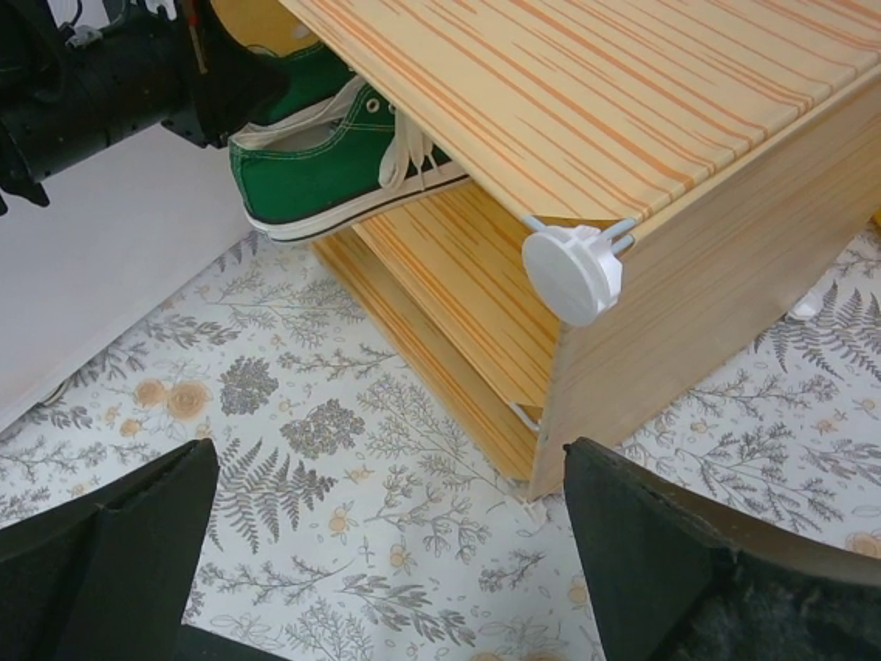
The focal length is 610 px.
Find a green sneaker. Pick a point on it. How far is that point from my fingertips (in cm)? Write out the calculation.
Where the fingertips would meet: pixel (388, 454), depth ≈ 14.9 cm
Green sneaker: pixel (318, 174), depth ≈ 40.7 cm
Ahead = object depth - fingertip depth = 40.7 - 14.9 = 25.8 cm
Right of the fingertips ≈ -4.8 cm
Down from the fingertips ≈ -15.6 cm
Distance = √(ahead² + right² + down²) = √(25.8² + (-4.8)² + (-15.6)²) = 30.5 cm
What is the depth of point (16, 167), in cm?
32.7
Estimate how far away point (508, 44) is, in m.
0.26
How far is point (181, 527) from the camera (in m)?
0.12
